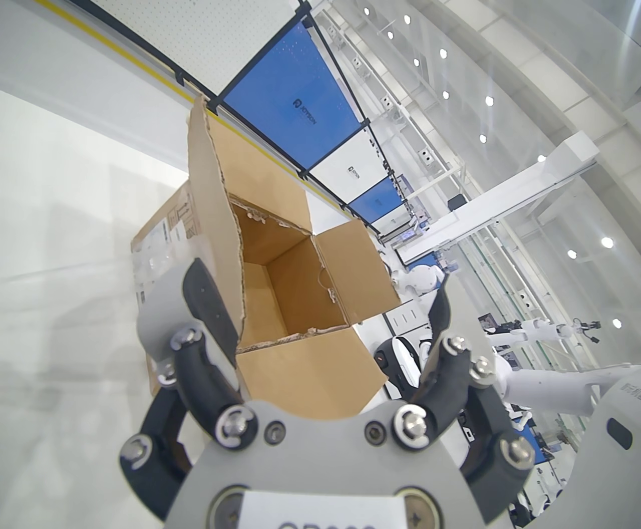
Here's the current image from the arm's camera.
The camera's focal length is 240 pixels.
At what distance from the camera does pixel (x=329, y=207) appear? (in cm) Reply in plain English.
It's roughly 367 cm from the lens.
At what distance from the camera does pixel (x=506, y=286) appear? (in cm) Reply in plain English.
It's roughly 580 cm from the lens.
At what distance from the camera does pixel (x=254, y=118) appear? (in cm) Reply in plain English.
It's roughly 233 cm from the lens.
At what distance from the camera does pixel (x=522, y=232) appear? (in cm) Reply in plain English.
It's roughly 568 cm from the lens.
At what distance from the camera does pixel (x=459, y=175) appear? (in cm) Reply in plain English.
It's roughly 589 cm from the lens.
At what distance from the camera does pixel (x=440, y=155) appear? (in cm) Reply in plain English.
It's roughly 605 cm from the lens.
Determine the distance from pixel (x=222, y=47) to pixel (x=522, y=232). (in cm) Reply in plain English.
Best guess: 694 cm.
